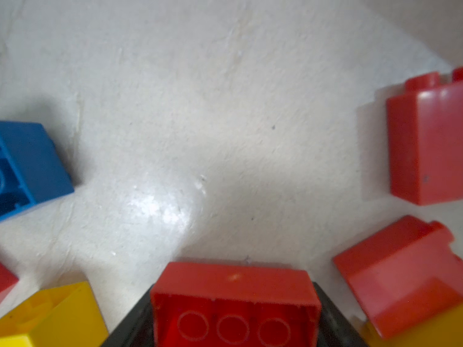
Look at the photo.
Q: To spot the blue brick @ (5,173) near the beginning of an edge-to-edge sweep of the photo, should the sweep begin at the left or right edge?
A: Left
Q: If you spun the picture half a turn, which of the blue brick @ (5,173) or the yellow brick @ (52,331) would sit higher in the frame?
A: The yellow brick
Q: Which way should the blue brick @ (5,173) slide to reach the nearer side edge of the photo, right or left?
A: Left
